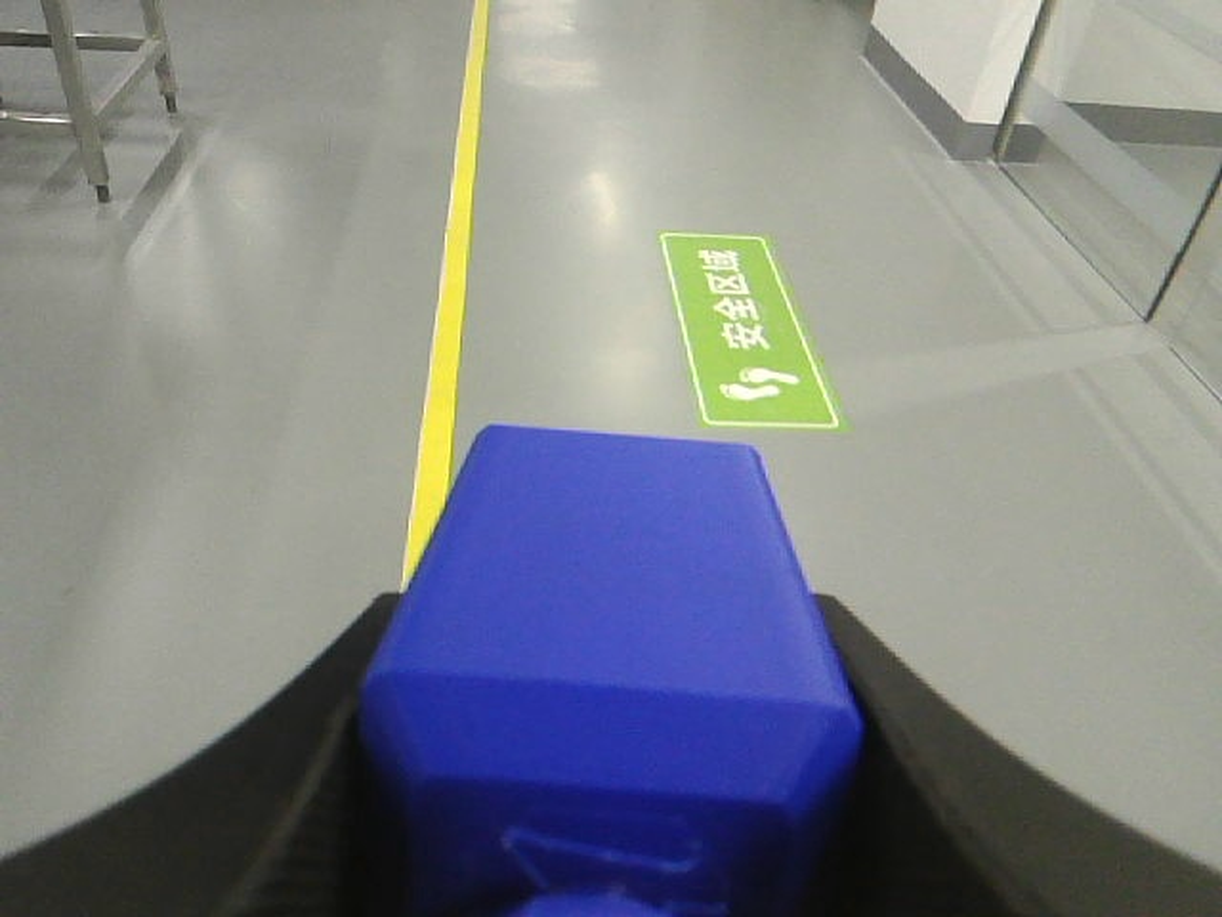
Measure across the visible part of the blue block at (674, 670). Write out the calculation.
True size: about 4.7 cm
Edges: (369, 670), (842, 670)
Size in pixels = 842 - 369 = 473 px
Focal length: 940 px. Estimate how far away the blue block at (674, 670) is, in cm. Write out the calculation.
Distance = focal length * true size / size in pixels = 940 * 4.7 / 473 = 9.3 cm
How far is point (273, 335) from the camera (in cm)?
187.5
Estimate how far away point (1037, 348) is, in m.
2.114
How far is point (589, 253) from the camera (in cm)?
225.8
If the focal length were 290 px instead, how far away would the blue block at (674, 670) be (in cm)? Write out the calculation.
Distance = focal length * true size / size in pixels = 290 * 4.7 / 473 = 2.9 cm
